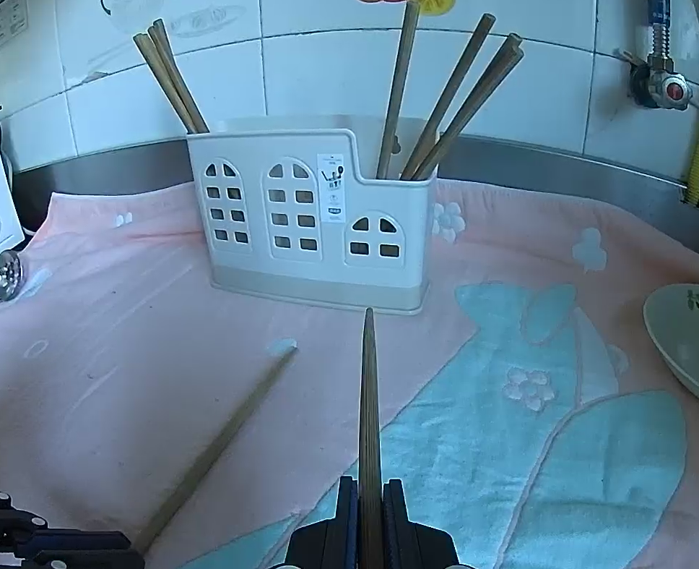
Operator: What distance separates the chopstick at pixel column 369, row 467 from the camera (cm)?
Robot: 12.2 cm.
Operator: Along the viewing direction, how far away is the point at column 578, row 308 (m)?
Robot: 0.350 m.
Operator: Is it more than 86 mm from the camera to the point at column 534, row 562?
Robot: Yes.
